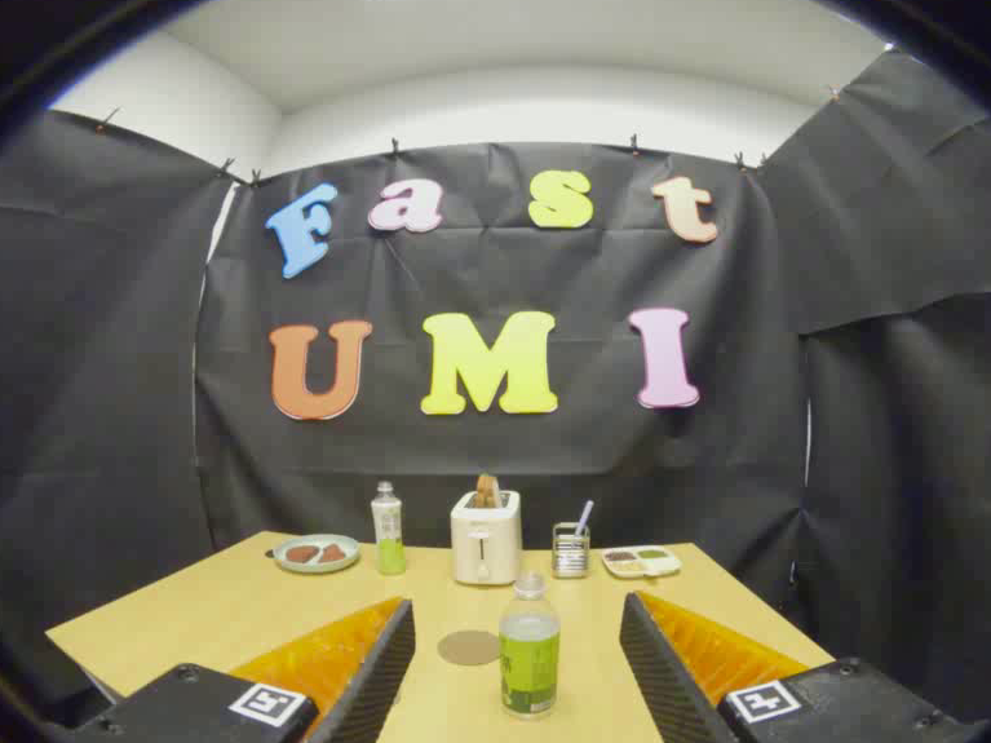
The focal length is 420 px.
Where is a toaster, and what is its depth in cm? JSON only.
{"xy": [483, 526], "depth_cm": 71.2}
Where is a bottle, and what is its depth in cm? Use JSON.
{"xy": [529, 629], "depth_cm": 32.4}
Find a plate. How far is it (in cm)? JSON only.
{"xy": [305, 565], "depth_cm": 70.8}
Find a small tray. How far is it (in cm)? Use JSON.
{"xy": [632, 562], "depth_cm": 77.8}
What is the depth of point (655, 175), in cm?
102.0
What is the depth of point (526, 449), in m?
1.00
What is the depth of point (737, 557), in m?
0.96
